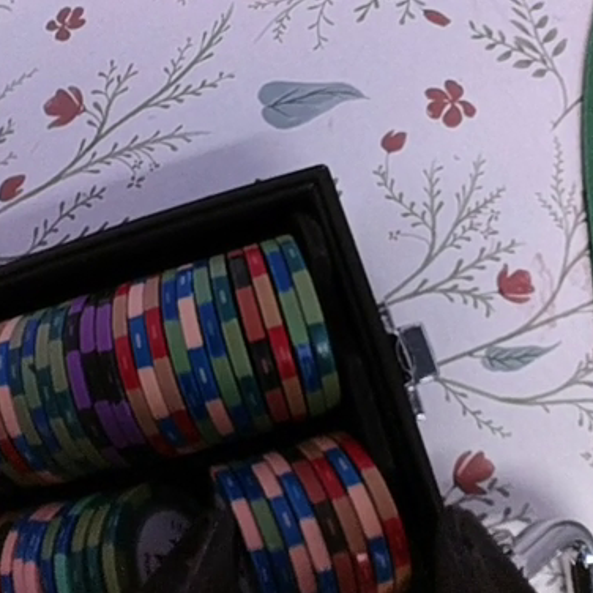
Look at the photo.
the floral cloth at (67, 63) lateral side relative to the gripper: Left
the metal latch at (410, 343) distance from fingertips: 0.042m
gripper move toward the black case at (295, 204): Left: 0.009m, up: 0.048m and forward: 0.049m
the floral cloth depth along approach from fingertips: 0.116m
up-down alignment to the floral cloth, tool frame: Up: 0.079m
